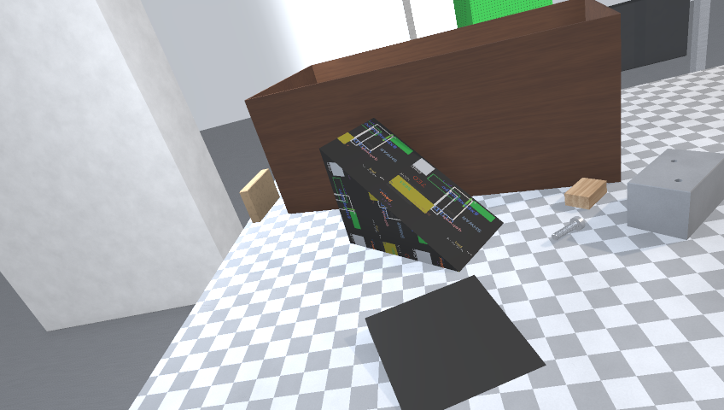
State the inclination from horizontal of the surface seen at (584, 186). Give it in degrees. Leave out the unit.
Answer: 0
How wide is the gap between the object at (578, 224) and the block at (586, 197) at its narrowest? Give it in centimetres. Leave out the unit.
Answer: 2.9
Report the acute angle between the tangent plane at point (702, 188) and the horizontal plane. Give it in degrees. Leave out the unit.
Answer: 89
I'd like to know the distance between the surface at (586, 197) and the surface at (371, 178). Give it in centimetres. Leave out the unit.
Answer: 18.7
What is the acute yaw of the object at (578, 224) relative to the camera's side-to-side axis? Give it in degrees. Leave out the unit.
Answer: 28
